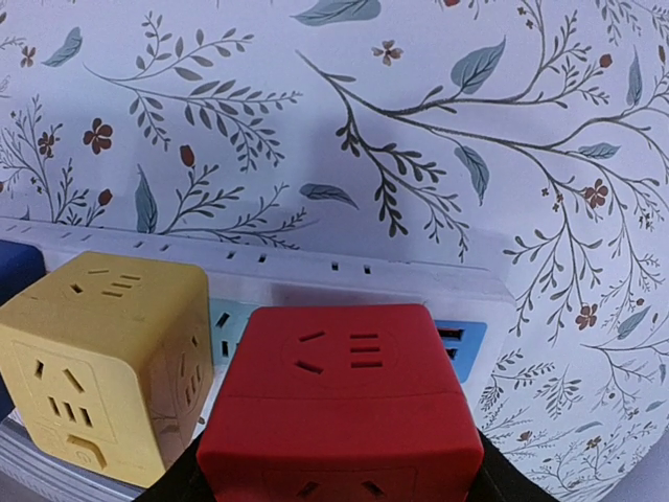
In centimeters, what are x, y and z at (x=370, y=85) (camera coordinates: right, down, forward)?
(1.4, -6.5, 13.0)

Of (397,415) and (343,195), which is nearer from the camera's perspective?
(397,415)

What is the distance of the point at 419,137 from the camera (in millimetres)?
138

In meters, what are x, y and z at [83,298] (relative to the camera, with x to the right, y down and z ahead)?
(-0.075, 0.015, 0.087)

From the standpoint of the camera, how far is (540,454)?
0.224m

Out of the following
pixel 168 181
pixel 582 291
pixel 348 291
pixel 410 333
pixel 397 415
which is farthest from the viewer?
pixel 582 291

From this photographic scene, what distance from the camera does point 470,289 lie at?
0.428 feet

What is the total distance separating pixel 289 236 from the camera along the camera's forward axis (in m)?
0.153

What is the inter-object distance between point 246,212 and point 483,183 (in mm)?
104

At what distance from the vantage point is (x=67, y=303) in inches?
3.25

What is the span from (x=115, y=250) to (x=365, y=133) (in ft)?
0.369

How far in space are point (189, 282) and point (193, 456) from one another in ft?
0.180

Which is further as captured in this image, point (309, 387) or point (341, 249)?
point (341, 249)

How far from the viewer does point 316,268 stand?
0.134 meters

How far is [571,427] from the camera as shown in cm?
21.3

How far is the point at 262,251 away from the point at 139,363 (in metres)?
0.077

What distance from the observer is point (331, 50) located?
12.5 cm

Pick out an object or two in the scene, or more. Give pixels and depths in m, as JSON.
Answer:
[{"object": "white power strip", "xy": [344, 274], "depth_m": 0.132}, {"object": "yellow cube", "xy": [99, 355], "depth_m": 0.070}, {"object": "red cube plug", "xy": [340, 408], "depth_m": 0.071}]
